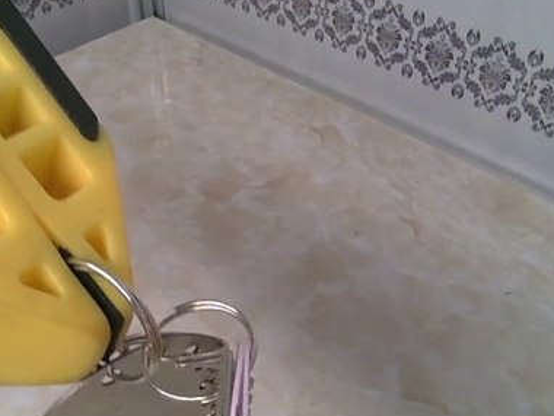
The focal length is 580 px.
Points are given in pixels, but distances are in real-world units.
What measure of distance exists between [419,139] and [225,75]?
9.47 inches

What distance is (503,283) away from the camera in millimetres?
469

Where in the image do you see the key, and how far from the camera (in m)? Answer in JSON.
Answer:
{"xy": [236, 402], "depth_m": 0.077}

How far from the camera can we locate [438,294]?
1.505ft

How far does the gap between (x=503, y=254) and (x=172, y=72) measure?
43.6cm

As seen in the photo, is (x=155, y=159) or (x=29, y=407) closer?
(x=29, y=407)

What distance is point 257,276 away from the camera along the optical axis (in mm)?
465

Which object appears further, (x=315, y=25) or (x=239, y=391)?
(x=315, y=25)

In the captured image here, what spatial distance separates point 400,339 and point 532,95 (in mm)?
276

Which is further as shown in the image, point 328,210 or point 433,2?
point 433,2

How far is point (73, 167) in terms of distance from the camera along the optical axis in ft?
0.328

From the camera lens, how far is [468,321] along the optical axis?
1.439 ft

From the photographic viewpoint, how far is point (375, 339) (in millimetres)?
423

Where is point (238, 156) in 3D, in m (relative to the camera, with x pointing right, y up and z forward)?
(-0.040, 0.050, 0.587)

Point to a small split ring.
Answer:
(188,358)

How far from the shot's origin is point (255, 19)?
0.751m

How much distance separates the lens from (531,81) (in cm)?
55.2

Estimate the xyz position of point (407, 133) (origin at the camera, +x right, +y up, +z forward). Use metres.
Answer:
(0.143, 0.081, 0.667)

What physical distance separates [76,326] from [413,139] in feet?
1.852
